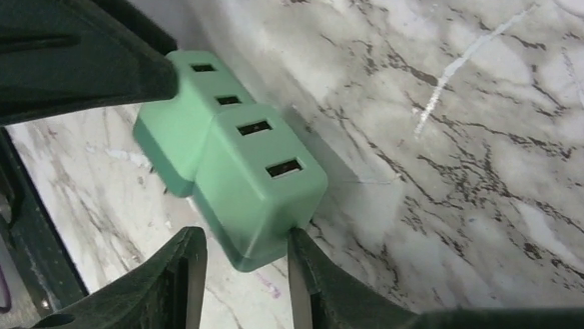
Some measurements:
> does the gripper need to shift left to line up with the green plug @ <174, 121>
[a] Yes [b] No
a
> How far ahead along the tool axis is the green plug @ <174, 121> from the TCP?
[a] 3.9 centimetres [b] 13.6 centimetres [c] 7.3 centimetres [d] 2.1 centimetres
a
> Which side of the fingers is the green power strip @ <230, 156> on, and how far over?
Left: 0.4 centimetres.
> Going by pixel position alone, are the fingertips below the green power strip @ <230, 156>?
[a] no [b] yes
b
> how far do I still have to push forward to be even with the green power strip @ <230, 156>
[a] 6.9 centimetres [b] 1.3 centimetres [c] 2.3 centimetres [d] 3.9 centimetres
b
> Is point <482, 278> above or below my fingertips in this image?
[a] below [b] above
a
